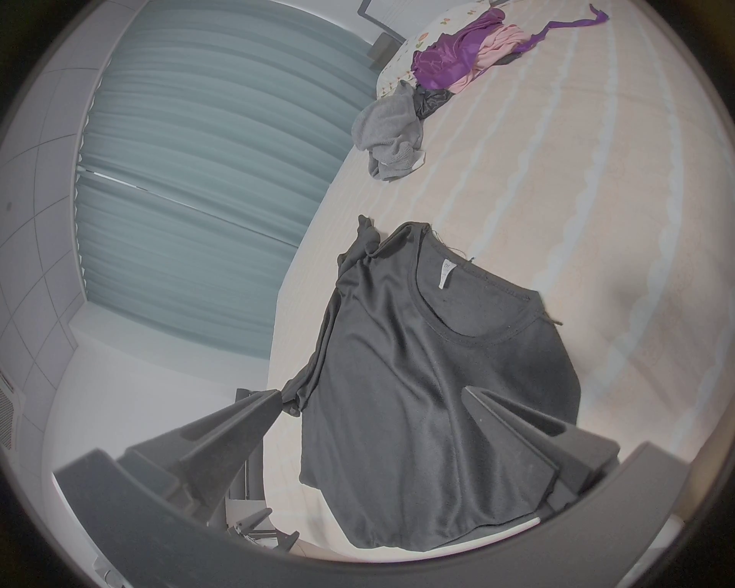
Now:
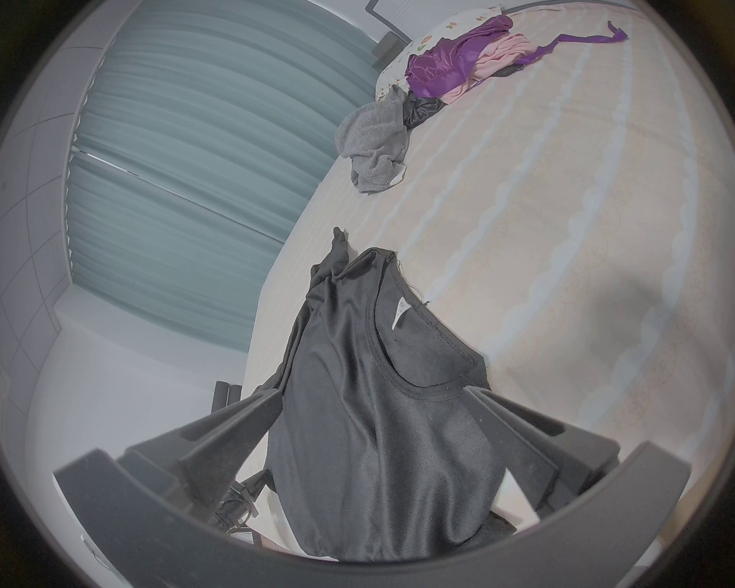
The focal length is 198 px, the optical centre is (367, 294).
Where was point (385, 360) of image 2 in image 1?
[436, 319]
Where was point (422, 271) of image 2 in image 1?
[461, 235]
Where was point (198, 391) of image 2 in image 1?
[217, 399]
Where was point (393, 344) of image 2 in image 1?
[441, 304]
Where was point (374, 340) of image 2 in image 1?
[421, 304]
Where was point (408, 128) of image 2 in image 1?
[420, 118]
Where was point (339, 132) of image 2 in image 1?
[355, 127]
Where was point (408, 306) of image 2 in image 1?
[453, 265]
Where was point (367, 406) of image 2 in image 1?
[423, 369]
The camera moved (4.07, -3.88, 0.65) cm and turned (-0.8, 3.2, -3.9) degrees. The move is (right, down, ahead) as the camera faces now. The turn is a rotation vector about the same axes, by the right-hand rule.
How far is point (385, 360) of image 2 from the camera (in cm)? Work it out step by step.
In image 1: (436, 319)
Lens distortion: small
With the camera's turn undone = (436, 319) rotated by (0.8, -3.2, 3.9) degrees = (422, 320)
Parallax in y = 320 - 360 = -40 px
Pixels from centre = 320 - 294 = 26 px
Depth = (focal length * move down - pixels from centre * move ahead) / parallax = (198 * (-3.88) - 26 * 0.65) / (-40) = (-768.24 - 16.9) / (-40) = -785.14 / (-40) = 19.6 cm
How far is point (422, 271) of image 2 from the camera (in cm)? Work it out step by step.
In image 1: (461, 235)
Lens distortion: too large to triangulate
Depth by eye ≈ 20.2 cm
